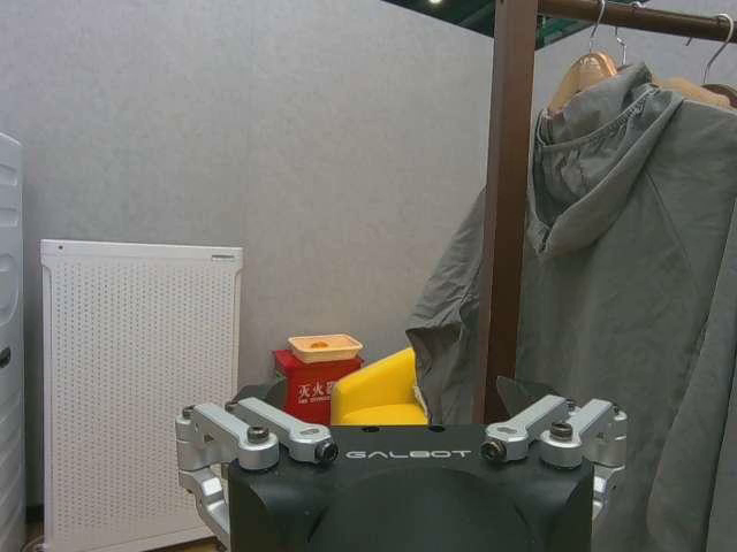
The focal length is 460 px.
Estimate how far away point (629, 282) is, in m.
0.44
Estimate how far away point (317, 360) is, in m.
1.88
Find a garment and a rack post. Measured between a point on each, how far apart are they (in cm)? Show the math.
Garment: pixel (628, 316), depth ~ 44.1 cm
Rack post: pixel (500, 357), depth ~ 54.9 cm
Offset across the image ~ 11.1 cm
Depth offset = 54.9 - 44.1 = 10.8 cm
Total distance = sqrt(offset across the image**2 + depth offset**2) = sqrt(11.1**2 + 10.8**2) = 15.5 cm
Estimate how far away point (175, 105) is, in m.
1.72
